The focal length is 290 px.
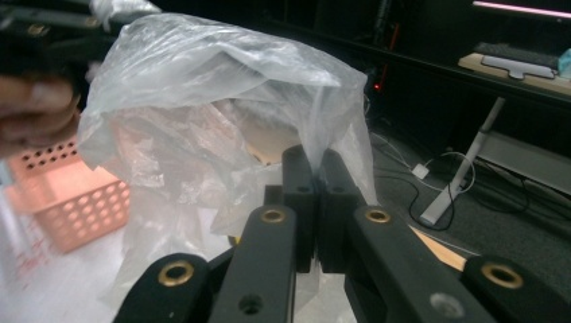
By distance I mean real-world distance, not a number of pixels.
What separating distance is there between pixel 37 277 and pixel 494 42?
1.795 metres

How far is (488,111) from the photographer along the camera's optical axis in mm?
1349

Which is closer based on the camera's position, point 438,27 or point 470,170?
point 470,170

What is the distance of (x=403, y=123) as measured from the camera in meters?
1.864

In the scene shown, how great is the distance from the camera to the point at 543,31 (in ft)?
3.936

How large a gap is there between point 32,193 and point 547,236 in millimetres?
1895

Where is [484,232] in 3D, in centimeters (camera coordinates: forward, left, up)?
(137.3, -94.1, -33.6)

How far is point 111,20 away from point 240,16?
1.354m

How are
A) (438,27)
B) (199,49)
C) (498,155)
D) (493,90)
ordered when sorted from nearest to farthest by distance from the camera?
(199,49) < (493,90) < (498,155) < (438,27)

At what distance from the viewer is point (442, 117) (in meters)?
1.588

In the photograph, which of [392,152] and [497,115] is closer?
[497,115]

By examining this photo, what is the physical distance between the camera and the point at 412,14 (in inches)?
67.20

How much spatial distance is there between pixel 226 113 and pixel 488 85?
37.86 inches

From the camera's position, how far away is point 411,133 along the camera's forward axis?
1.821 metres

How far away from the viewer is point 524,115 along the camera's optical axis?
1257 millimetres

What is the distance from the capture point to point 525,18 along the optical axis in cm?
112.8

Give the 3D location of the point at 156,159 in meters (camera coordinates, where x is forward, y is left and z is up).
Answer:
(0.144, 0.063, 0.001)
